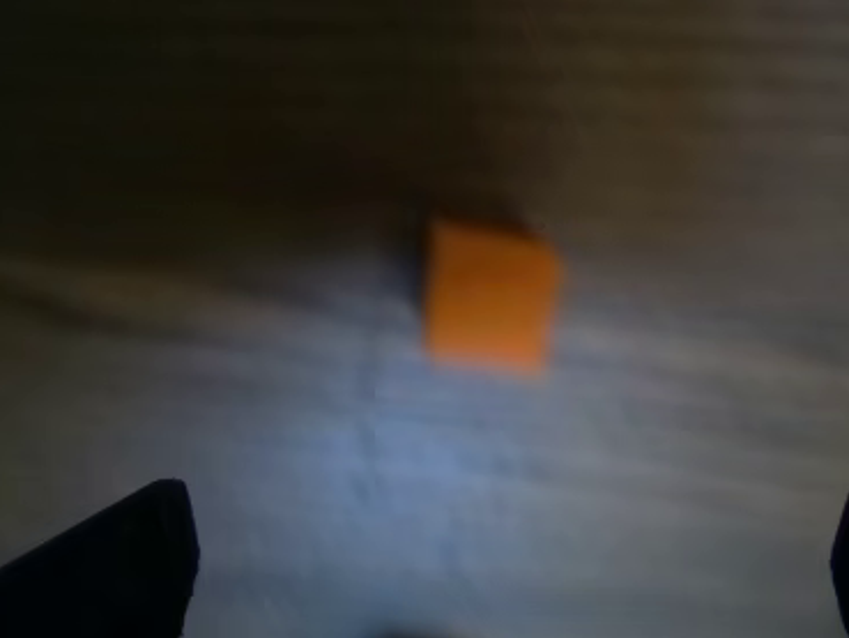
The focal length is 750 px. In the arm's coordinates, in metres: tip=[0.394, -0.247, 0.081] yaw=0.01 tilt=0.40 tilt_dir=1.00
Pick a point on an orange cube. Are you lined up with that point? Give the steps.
Orange cube: at (488, 295)
Spot straight below the gripper: (451, 355)
Offset right in the image: about 0.006 m
Offset up in the image: about 0.019 m
Image right, in the arm's axes = (cos(yaw), sin(yaw)) = (cos(0.01), sin(0.01)) = (1.000, 0.010)
Image up, in the arm's axes = (-sin(yaw), cos(yaw)) = (-0.010, 1.000)
Move = offset right * image right + offset up * image up = 0.006 * (1.000, 0.010) + 0.019 * (-0.010, 1.000) = (0.006, 0.019) m
Goal = tip + move = (0.394, -0.247) + (0.006, 0.019) = (0.400, -0.228) m
Distance to move = sqrt(0.006^2 + 0.019^2) = 0.01992 m
Lined up (within 0.02 m)? 0.01992 < 0.02, so yes
